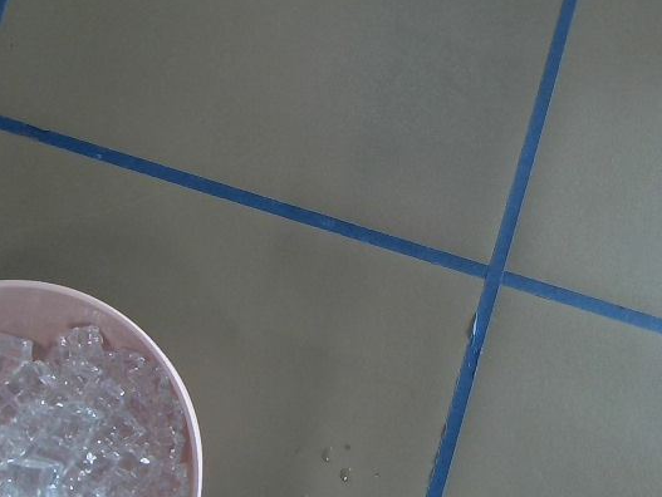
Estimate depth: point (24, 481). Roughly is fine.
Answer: The camera is 315 millimeters from point (24, 481).
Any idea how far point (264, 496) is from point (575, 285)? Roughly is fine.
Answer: Somewhere around 253 millimeters.
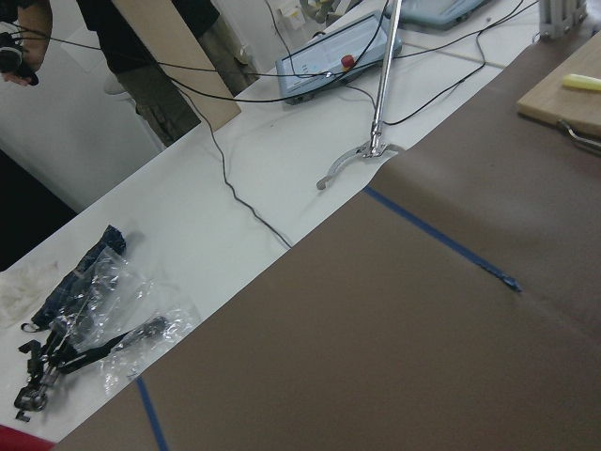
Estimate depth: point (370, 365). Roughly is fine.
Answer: The camera is 448 millimeters from point (370, 365).
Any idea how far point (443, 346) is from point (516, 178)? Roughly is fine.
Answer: Somewhere around 227 millimeters.
